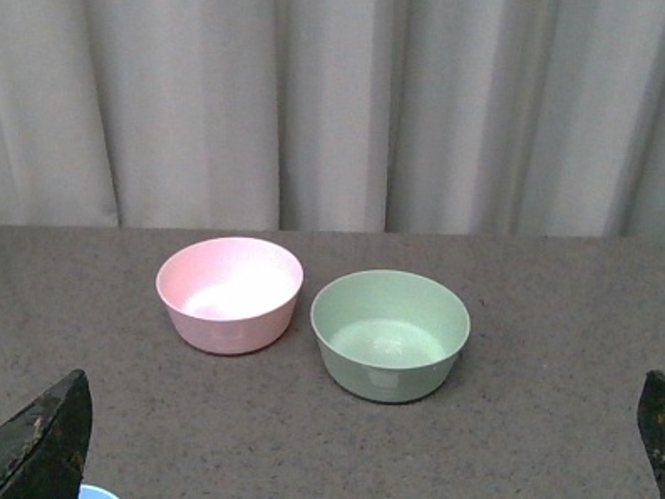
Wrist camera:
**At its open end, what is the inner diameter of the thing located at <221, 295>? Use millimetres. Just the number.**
118

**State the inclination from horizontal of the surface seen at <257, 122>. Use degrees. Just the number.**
88

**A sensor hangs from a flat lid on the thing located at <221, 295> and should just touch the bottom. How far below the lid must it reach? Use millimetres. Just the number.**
44

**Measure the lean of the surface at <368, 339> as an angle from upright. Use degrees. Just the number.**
81

